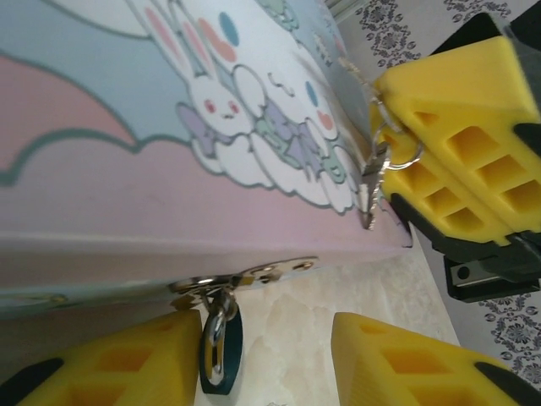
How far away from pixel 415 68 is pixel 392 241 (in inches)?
2.08

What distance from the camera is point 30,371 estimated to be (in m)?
0.060

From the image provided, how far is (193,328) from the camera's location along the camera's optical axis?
83 millimetres

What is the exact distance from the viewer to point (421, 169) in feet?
0.366

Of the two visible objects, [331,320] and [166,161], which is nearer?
[166,161]

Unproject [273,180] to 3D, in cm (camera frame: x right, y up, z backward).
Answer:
(0.2, 0.5, -6.1)

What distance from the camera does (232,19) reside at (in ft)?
0.226

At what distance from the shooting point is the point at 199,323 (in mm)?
88

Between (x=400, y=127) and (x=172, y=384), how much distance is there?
9.1 cm

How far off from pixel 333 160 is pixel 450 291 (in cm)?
11.0

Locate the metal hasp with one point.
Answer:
(254, 274)

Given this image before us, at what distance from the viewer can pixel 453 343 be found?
0.446m

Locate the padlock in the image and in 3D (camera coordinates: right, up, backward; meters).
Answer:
[221, 347], at (-0.011, -0.037, -0.087)

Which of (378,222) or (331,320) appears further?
(331,320)

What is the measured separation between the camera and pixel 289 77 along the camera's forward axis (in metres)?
0.083

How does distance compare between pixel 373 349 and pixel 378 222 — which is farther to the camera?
pixel 378 222

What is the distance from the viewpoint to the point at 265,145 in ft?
0.204

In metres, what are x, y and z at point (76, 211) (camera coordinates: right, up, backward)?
(-0.018, -0.001, -0.032)

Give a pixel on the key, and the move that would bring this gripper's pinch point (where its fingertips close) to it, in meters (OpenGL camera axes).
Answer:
(371, 181), offset (0.030, 0.041, -0.004)

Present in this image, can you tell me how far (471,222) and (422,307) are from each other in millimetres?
320
